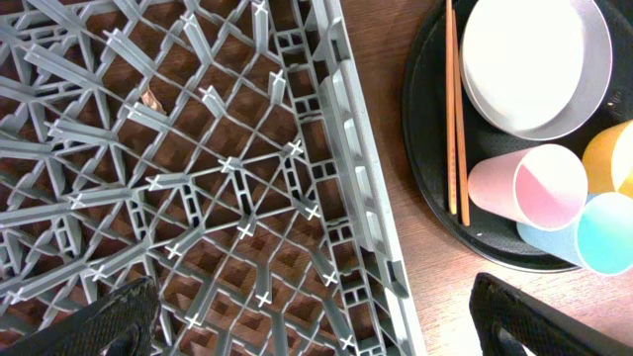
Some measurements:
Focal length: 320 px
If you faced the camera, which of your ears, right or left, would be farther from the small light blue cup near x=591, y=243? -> Right
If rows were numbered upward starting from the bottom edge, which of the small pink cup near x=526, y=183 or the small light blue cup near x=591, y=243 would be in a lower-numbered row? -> The small light blue cup
